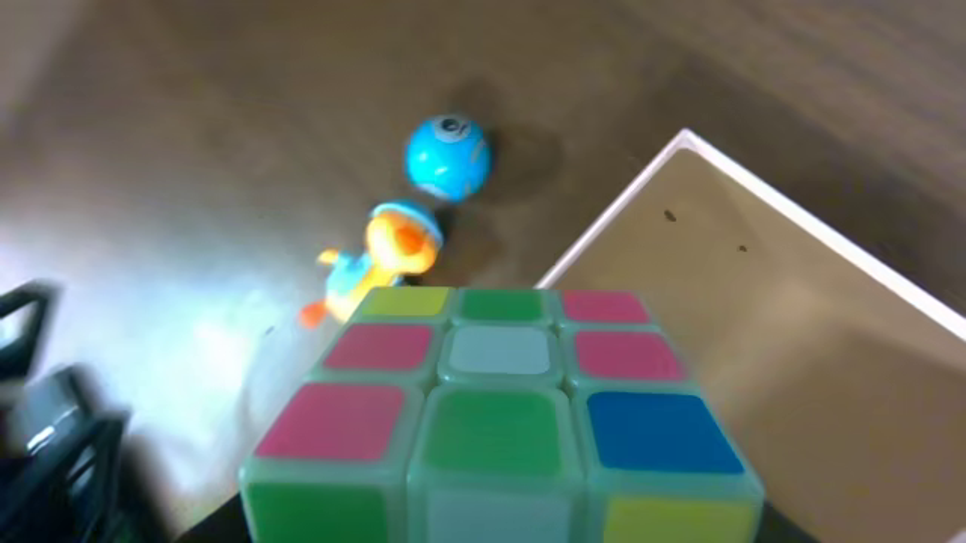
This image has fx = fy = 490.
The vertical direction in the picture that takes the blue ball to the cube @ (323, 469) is down.
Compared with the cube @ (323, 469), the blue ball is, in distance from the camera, farther.
